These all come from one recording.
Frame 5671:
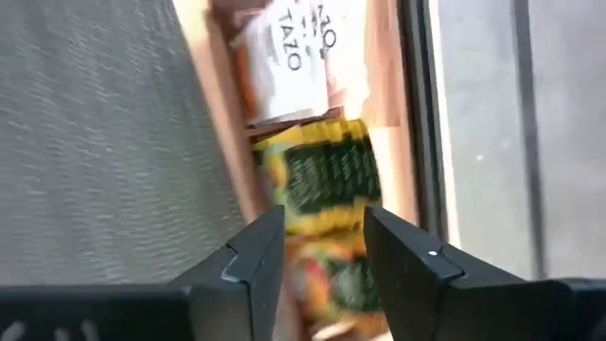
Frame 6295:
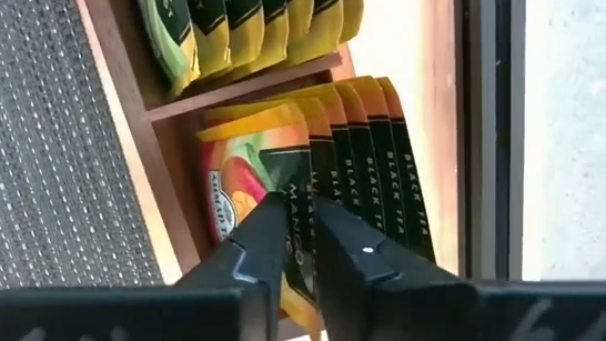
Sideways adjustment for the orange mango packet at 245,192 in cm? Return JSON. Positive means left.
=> {"left_cm": 1.7}
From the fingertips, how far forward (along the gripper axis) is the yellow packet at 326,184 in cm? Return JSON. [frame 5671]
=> {"estimate_cm": 7.7}
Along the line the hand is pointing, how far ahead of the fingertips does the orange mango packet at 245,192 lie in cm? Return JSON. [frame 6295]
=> {"estimate_cm": 0.6}
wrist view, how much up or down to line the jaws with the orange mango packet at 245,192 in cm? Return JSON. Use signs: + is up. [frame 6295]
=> {"up_cm": 0.4}
